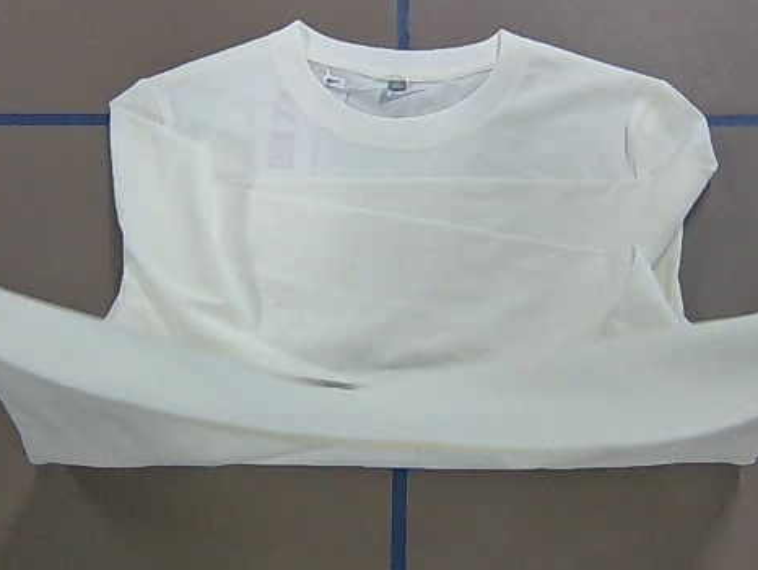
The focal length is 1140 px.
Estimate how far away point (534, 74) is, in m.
0.906
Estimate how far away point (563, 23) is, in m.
0.932
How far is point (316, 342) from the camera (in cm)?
82.3
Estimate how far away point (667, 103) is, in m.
0.895
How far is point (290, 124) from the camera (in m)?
0.891
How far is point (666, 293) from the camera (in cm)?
82.8
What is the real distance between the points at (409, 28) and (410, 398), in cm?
39.2
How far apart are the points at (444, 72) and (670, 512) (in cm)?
37.8
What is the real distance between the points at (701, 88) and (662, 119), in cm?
4.5
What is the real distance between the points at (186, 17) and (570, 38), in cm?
31.5
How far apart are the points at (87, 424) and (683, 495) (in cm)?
40.5
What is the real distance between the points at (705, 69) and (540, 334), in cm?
26.7
